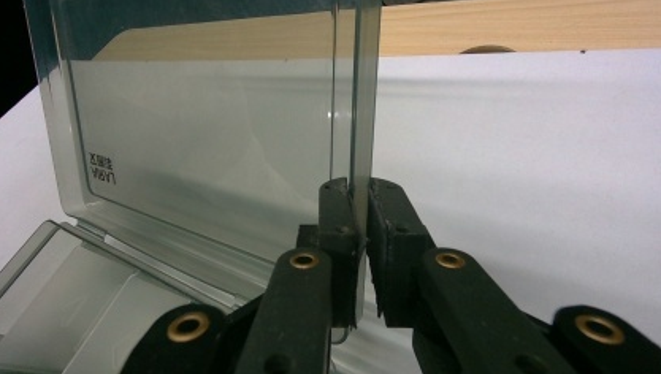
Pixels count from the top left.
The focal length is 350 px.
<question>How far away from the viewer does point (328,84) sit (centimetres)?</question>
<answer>11.9 cm</answer>
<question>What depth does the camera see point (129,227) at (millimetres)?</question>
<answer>188 mm</answer>
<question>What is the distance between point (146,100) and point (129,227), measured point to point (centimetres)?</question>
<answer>7.1 cm</answer>
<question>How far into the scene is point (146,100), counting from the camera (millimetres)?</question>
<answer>166 mm</answer>
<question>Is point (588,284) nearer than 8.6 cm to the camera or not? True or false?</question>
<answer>false</answer>
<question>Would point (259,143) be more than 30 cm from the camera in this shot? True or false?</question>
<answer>false</answer>
